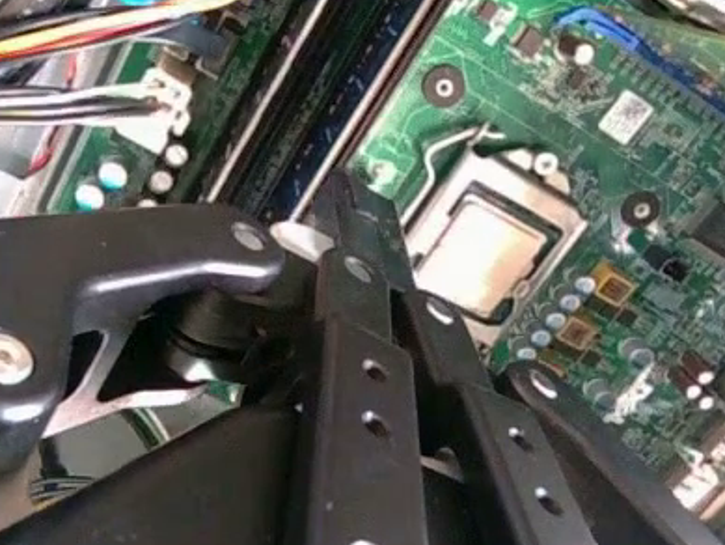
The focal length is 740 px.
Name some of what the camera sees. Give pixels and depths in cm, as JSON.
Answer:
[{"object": "processor socket", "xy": [481, 249], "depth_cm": 22.8}]

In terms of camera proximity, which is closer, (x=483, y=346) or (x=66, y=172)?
(x=66, y=172)

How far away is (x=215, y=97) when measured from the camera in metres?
0.198

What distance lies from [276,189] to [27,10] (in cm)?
8.5

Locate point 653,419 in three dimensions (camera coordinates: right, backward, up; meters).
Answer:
(0.104, -0.274, -0.052)

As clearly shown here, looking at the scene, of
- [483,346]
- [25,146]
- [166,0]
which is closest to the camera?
[166,0]

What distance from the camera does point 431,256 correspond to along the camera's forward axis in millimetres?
228

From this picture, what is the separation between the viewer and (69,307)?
0.273 ft

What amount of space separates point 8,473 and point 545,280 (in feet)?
0.625

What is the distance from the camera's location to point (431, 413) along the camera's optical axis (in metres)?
0.109

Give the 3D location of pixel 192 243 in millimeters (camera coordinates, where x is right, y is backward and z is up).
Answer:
(-25, -107, 4)

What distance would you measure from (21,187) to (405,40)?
0.122 m

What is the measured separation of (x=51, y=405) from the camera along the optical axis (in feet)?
0.234

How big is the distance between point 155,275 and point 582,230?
0.163 m

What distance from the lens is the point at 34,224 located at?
0.092 meters

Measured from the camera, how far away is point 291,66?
0.629 feet

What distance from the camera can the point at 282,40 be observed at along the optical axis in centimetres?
19.3

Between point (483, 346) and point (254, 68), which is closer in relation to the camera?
point (254, 68)
